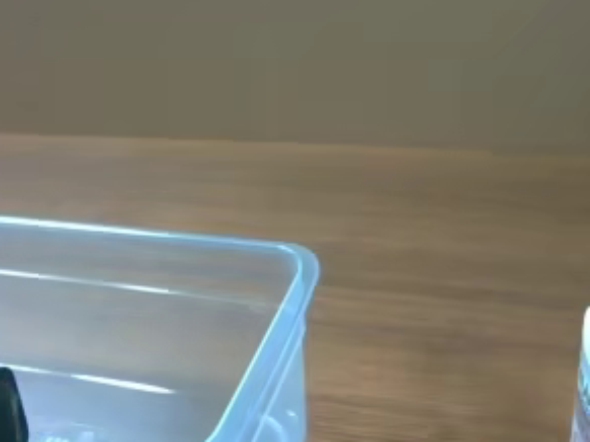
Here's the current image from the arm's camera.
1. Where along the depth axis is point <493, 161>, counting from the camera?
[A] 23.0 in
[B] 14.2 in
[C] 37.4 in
A
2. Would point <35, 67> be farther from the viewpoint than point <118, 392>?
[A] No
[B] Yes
B
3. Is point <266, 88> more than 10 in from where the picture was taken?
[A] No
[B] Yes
B
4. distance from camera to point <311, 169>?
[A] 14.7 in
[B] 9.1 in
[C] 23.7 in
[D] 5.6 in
C
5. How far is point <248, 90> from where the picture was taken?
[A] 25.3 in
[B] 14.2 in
A
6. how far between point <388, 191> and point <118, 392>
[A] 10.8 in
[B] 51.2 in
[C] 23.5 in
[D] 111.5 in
A
